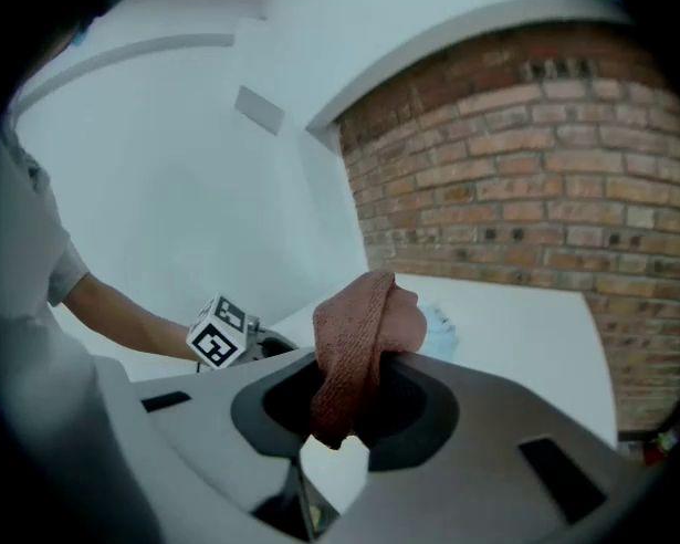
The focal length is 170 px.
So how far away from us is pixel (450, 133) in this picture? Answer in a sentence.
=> The image puts pixel (450, 133) at a depth of 34.6 centimeters.
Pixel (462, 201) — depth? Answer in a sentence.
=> The scene depth at pixel (462, 201) is 41.0 centimeters.
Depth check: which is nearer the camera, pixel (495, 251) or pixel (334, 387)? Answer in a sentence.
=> Weighing pixel (495, 251) against pixel (334, 387) for camera distance, the nearer is pixel (334, 387).
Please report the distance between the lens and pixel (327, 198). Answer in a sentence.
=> Relative to the camera, pixel (327, 198) sits at a depth of 68.6 centimeters.
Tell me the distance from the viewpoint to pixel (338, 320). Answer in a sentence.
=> Pixel (338, 320) has a depth from the camera of 8.3 centimeters.
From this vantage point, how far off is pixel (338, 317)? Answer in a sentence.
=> Pixel (338, 317) is at a depth of 8.4 centimeters.
